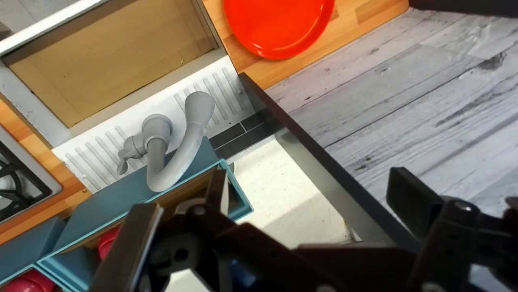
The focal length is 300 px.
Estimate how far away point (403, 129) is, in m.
0.298
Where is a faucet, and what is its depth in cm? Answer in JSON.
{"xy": [148, 142], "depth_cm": 41.6}
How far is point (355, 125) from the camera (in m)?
0.332
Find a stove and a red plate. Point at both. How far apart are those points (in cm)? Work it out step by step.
Stove: at (27, 183), depth ≈ 47.8 cm
Red plate: at (277, 26), depth ≈ 46.0 cm
Gap across the image ≈ 47.0 cm
Depth gap = 47.8 - 46.0 = 1.8 cm
Total distance = sqrt(gap across the image^2 + depth gap^2) = sqrt(47.0^2 + 1.8^2) = 47.0 cm
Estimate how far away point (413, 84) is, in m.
0.350
